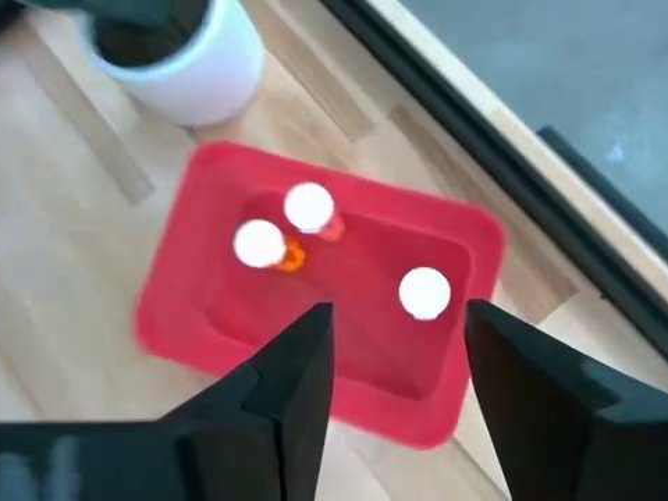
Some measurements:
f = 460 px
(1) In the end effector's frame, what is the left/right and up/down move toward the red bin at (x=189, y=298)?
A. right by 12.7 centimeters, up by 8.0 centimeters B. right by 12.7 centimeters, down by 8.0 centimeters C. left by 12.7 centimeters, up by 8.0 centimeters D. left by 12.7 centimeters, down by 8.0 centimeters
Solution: D
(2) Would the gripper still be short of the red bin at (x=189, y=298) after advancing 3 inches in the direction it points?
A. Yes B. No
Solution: A
